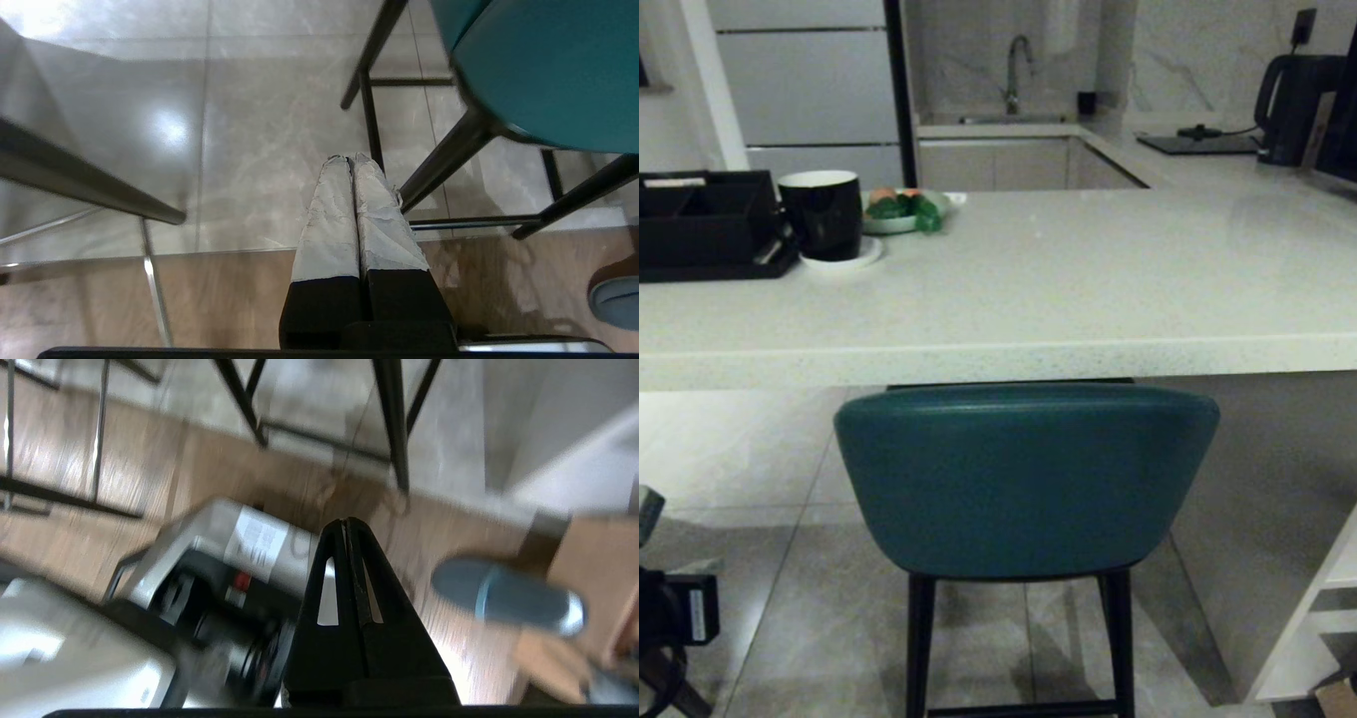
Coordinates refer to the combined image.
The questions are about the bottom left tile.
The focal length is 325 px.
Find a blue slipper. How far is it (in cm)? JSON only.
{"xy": [506, 598], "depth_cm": 58.2}
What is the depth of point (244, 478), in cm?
88.9
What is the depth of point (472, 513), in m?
0.747
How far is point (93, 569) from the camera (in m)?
0.980
